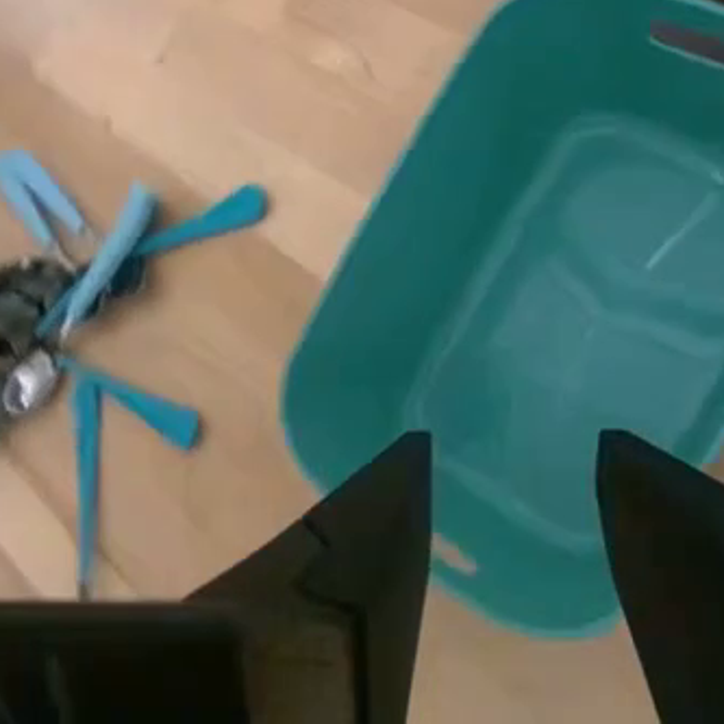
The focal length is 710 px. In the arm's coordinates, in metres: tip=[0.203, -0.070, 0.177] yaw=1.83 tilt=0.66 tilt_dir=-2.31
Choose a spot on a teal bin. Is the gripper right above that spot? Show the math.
Teal bin: pixel (642, 170)
Where the gripper would land: (657, 465)
Offset right in the image ~ 0.001 m
Offset up in the image ~ 0.124 m
Image right, in the arm's axes = (cos(yaw), sin(yaw)) = (cos(1.83), sin(1.83)) = (-0.256, 0.967)
Image up, in the arm's axes = (-sin(yaw), cos(yaw)) = (-0.967, -0.256)
Move = offset right * image right + offset up * image up = 0.001 * (-0.256, 0.967) + 0.124 * (-0.967, -0.256) = (-0.120, -0.031) m
New position = tip + move = (0.203, -0.070) + (-0.120, -0.031) = (0.083, -0.101) m
Distance to move = sqrt((-0.120)**2 + (-0.031)**2) = 0.124 m
Lined up (within 0.02 m)? 0.124 >= 0.02, so no
